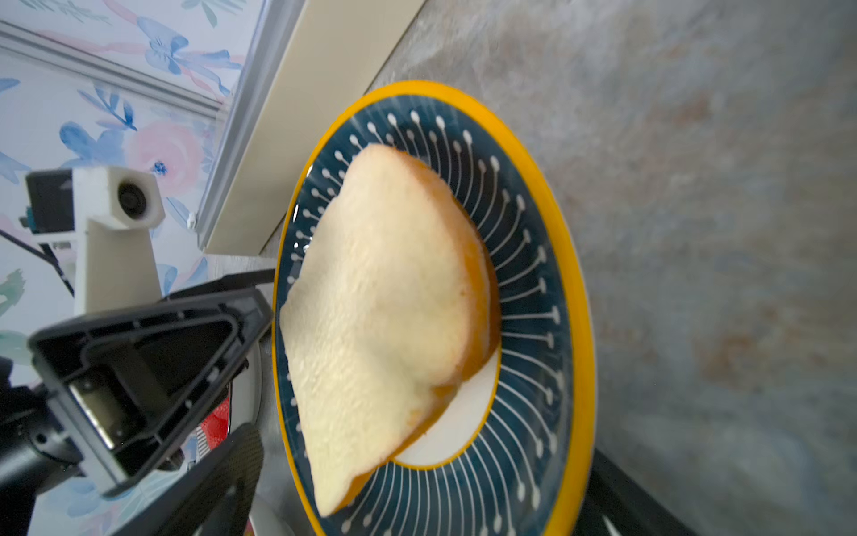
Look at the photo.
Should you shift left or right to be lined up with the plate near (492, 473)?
Right, that's it.

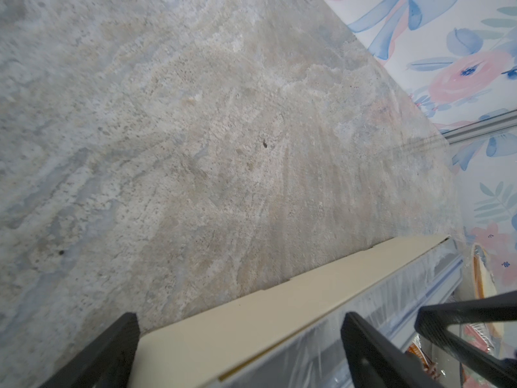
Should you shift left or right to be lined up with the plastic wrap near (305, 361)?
Right, that's it.

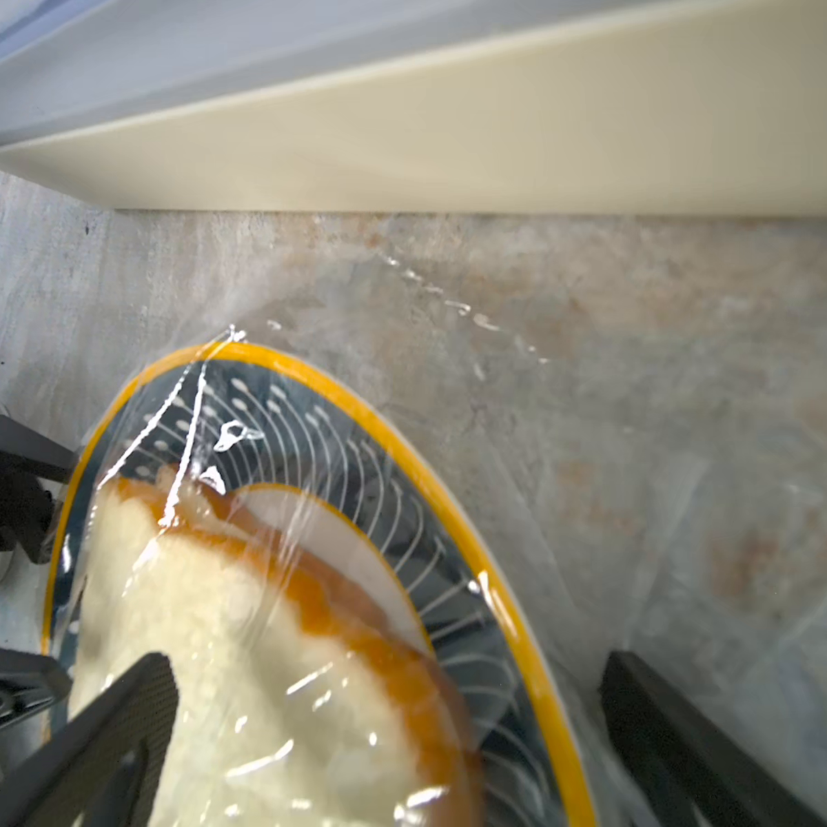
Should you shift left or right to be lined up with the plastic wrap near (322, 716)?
Left, that's it.

